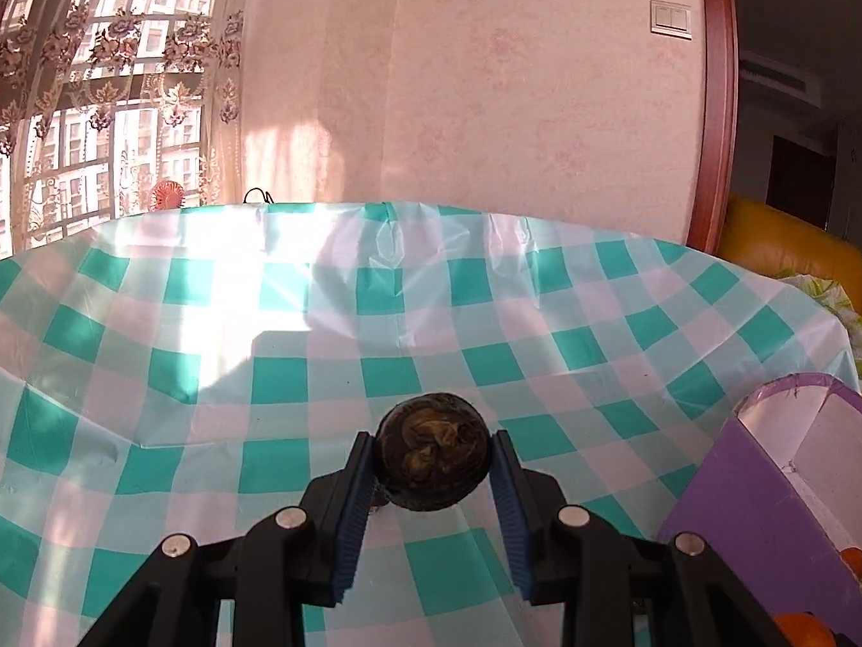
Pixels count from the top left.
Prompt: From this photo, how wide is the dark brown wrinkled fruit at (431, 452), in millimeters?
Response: approx. 34 mm

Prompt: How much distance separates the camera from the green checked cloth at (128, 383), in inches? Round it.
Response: approx. 11 in

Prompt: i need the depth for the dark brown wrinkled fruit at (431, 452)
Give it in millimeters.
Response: approx. 107 mm

